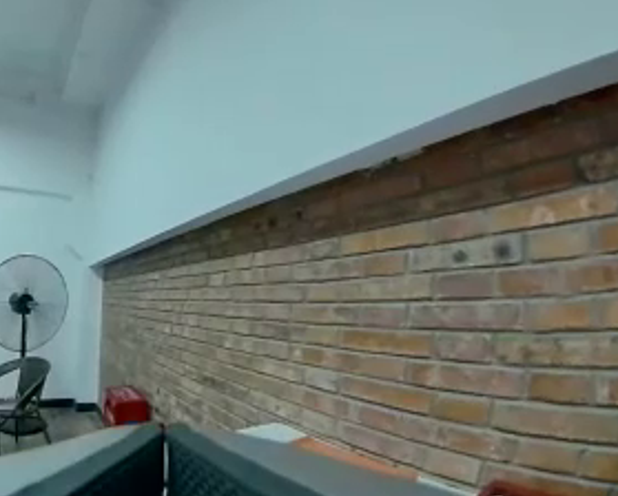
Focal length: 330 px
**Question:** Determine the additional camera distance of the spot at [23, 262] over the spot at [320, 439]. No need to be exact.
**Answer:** About 99 cm.

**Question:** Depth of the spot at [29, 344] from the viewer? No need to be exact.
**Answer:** About 184 cm.

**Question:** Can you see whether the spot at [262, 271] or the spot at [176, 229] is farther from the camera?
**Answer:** The spot at [176, 229].

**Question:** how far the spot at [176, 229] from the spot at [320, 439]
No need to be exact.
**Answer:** About 95 cm.

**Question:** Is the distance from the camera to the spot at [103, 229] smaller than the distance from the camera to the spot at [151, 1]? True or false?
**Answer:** False.

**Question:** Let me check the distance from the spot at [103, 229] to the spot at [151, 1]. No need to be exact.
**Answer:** About 165 cm.

